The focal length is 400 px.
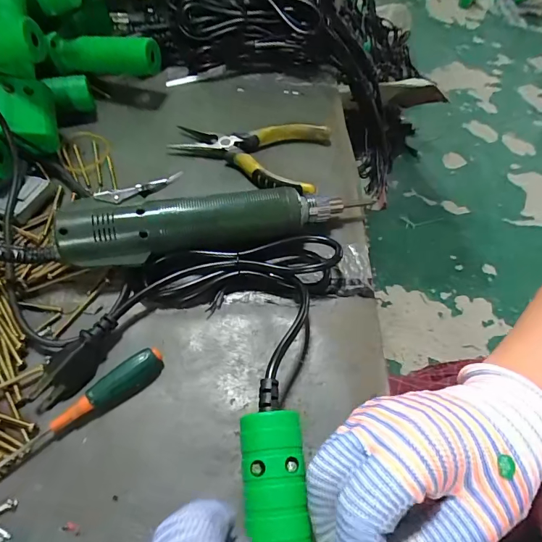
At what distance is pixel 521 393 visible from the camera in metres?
0.204

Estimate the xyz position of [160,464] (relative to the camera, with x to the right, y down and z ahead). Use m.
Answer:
(-0.068, 0.119, 0.250)

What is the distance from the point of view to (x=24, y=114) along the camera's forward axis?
1.147 ft

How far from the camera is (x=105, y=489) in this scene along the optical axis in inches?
9.49

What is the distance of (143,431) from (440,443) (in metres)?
0.180

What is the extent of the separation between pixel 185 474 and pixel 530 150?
1804 mm

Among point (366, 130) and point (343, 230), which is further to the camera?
point (366, 130)

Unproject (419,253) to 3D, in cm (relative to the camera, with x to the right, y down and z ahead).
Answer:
(46.2, -5.5, 126.3)

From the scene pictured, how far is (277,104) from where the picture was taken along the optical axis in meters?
0.452

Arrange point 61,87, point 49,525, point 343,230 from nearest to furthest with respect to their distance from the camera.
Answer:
point 49,525, point 343,230, point 61,87

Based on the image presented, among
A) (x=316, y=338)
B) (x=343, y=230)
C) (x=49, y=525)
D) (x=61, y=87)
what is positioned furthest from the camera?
(x=61, y=87)

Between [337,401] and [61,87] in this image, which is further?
[61,87]

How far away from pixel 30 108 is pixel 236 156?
0.599 feet

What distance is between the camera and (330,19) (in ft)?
1.518

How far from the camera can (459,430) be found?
0.578 feet

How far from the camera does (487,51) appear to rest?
6.564 feet

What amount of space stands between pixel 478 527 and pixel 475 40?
7.942 ft

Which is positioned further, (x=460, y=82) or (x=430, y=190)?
(x=460, y=82)

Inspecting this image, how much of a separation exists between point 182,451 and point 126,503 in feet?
0.135

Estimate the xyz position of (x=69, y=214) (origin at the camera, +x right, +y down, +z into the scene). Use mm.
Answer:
(-146, -41, 294)

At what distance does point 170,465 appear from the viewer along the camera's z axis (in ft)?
0.819

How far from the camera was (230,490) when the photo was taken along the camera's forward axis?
0.240 meters

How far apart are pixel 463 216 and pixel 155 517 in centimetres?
138.7
